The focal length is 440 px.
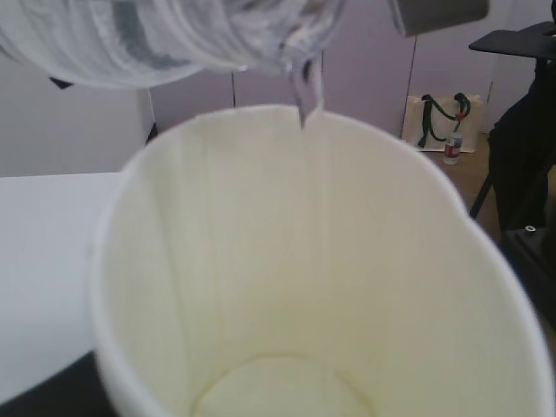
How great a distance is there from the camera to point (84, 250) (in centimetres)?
37.1

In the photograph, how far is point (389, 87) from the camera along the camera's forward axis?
1997mm

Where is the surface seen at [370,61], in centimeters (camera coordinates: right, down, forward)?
(40.7, -64.6, 192.9)

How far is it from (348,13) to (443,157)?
2.471 ft

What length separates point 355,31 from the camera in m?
1.857

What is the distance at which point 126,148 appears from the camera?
1585mm

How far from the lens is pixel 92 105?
129.5 cm

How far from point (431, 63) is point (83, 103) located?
146.2 centimetres

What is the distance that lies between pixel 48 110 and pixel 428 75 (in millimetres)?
1579

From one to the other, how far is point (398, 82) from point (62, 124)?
144.1cm

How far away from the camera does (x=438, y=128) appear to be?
200.6cm

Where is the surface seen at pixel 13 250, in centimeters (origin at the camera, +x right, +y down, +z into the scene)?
(-22.0, 3.5, 37.3)

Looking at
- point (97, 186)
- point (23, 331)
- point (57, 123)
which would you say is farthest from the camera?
point (57, 123)

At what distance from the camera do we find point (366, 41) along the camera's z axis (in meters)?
1.880

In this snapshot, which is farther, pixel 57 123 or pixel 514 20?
pixel 514 20

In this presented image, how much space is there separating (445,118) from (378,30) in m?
0.497

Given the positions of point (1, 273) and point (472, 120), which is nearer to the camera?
point (1, 273)

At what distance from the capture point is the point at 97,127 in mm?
1328

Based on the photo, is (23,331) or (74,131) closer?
(23,331)

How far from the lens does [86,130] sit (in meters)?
1.253

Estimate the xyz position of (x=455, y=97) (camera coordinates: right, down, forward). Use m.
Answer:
(0.804, -0.502, 1.994)

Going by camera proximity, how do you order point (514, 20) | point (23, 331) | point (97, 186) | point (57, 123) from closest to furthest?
point (23, 331) < point (97, 186) < point (57, 123) < point (514, 20)

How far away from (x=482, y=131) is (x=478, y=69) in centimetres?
32.9
